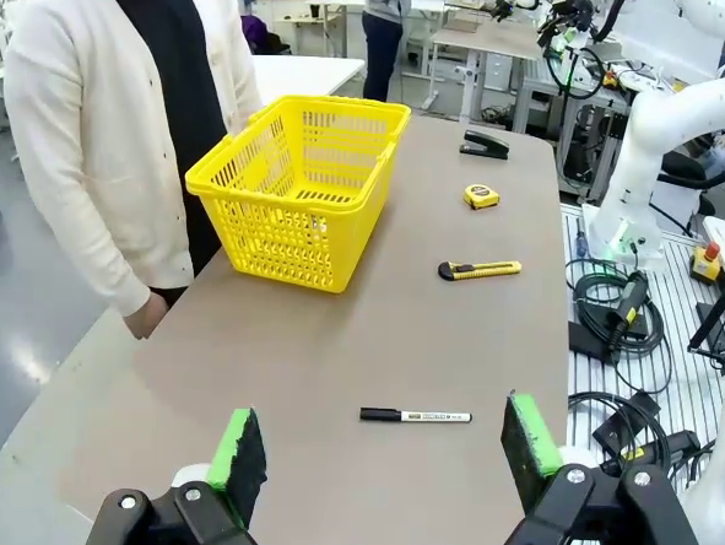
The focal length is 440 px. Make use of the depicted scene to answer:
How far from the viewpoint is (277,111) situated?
2.537 feet

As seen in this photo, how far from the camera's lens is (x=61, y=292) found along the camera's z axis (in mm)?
1951

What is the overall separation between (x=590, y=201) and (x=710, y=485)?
2.332 m

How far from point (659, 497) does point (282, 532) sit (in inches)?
17.17

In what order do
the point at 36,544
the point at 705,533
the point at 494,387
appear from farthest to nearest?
the point at 36,544, the point at 494,387, the point at 705,533

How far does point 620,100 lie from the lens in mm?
1952

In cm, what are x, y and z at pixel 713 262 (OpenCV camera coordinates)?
(88.9, -2.8, 87.6)

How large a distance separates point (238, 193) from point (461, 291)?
1.210 ft

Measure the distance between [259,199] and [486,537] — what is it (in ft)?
1.562

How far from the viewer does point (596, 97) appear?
2026mm

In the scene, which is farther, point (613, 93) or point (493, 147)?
point (613, 93)

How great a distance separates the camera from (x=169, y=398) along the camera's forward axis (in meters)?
0.534

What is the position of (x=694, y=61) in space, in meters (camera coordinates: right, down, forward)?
(1.722, -1.098, 1.647)

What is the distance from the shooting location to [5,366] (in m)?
1.571

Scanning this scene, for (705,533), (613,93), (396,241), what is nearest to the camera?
(705,533)

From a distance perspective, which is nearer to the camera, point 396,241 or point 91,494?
point 91,494

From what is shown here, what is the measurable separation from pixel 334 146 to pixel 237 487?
776mm

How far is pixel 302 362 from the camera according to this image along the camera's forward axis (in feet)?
1.922

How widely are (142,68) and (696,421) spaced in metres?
1.108

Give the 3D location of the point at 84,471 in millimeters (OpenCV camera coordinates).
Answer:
(-352, 250, 442)

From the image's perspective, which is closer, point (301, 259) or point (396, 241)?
point (301, 259)

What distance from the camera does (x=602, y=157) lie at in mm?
2212

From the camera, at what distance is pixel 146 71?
54.0 cm
